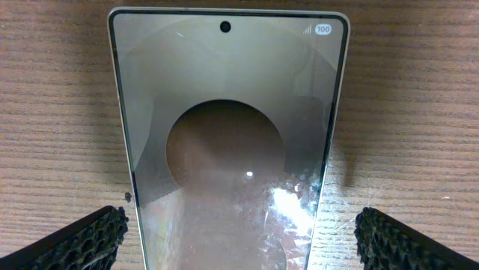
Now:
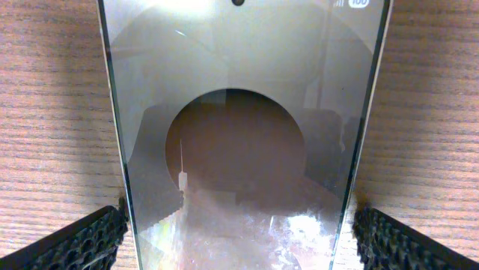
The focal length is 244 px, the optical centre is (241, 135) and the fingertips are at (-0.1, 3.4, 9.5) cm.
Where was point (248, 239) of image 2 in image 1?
[238, 227]
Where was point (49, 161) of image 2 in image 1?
[63, 161]
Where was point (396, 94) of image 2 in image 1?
[361, 102]
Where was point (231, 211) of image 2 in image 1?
[223, 201]
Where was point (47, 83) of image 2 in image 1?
[63, 94]
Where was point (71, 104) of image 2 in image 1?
[84, 112]
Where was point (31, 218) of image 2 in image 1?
[46, 212]
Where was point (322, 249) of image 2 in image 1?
[301, 233]
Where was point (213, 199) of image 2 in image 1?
[208, 192]
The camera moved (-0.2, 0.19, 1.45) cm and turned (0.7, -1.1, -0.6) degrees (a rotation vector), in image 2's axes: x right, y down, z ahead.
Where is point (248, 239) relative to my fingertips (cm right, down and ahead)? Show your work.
Match in image 1: (238, 227)
Lens distortion: small
Without the rotation = (238, 227) rotated by (-0.7, 1.1, 0.6) degrees = (242, 230)
Disparity in y = 230 - 239 = -9 px, too small to triangulate
Estimated depth ≈ 9.4 cm
Right of the camera = (x - centre x) * depth / focal length = (248 - 241) * 9.4 / 244 = 0.3 cm
Down from the camera = (y - centre y) * depth / focal length = (239 - 135) * 9.4 / 244 = 4.0 cm
Offset = (right, down, depth) - fingertips = (0.3, 4.0, 9.4) - (-0.1, 3.4, 9.5) = (0.4, 0.6, -0.1) cm
Is that point where the fingertips would close? yes
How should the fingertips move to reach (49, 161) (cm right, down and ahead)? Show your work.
Match in image 1: (63, 161)
Lens distortion: small
Without the rotation = (63, 161) rotated by (-0.7, 1.1, 0.6) degrees = (70, 162)
Disparity in x = 70 - 49 = 21 px
Pixels from centre = 70 - 241 = -171 px
Depth = (focal length * move right - pixels from centre * move ahead) / disparity = (244 * (-0.2) - (-171) * 1.45) / 21 = (-48.8 - (-247.95)) / 21 = 199.15 / 21 = 9.5 cm
Right of the camera = (x - centre x) * depth / focal length = (49 - 241) * 9.5 / 244 = -7.5 cm
Down from the camera = (y - centre y) * depth / focal length = (161 - 135) * 9.5 / 244 = 1.0 cm
Offset = (right, down, depth) - fingertips = (-7.5, 1.0, 9.5) - (-0.1, 3.4, 9.5) = (-7.4, -2.4, 0.0) cm
Is that point where the fingertips would close? no
